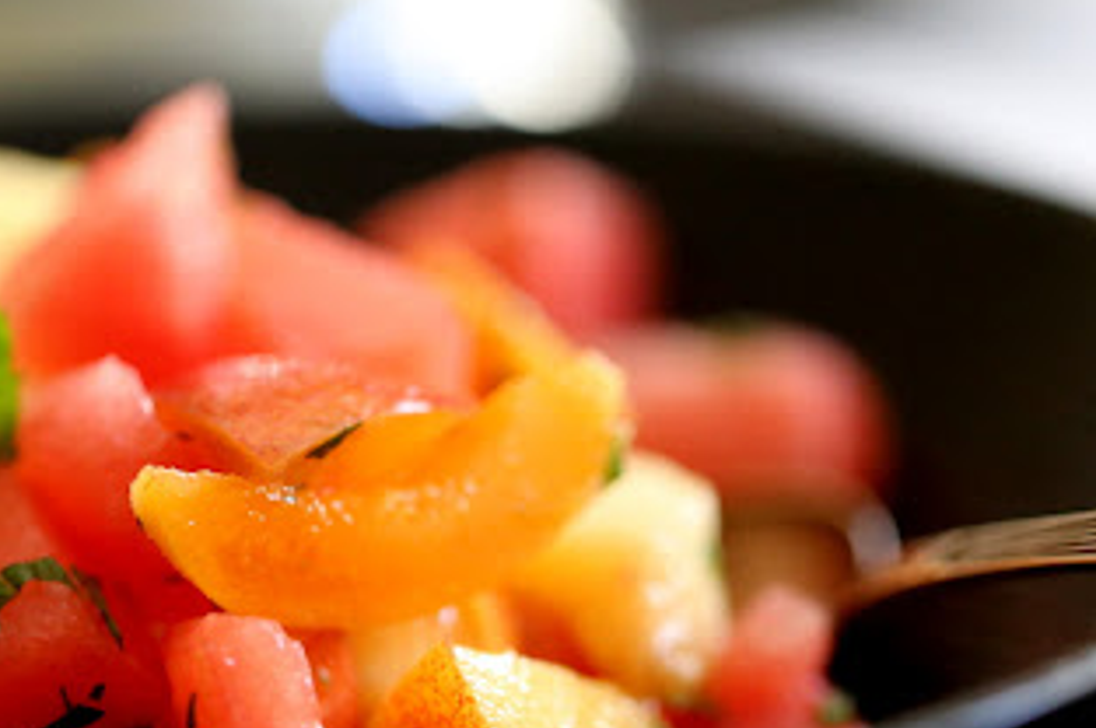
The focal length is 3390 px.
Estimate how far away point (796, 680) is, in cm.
43.7
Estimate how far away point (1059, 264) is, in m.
0.512
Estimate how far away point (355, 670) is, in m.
0.406
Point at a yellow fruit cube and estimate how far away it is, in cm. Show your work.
Location: (635, 582)
Edges: (621, 684), (653, 456)
Apparent size = √((653 - 621)² + (684 - 456)²) = 230 px
Actual size ≈ 3.0 cm
Depth = focal length · actual size / apparent size = 3390 · 3.0 / 230 = 44.2 cm
